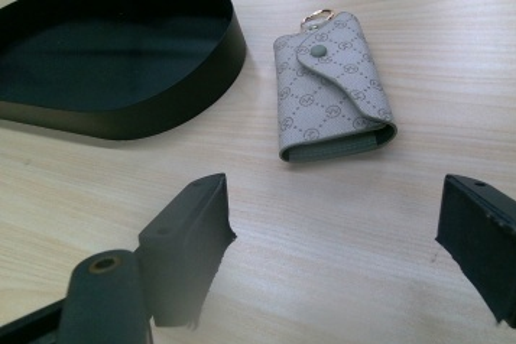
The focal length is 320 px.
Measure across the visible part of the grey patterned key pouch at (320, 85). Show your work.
Real size ≈ 5.9 cm
Edges: (278, 94), (375, 74)
Size in pixels = √((375 − 278)² + (94 − 74)²) = 99 px
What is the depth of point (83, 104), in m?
0.25
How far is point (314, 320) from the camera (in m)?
0.14
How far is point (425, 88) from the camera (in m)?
0.20
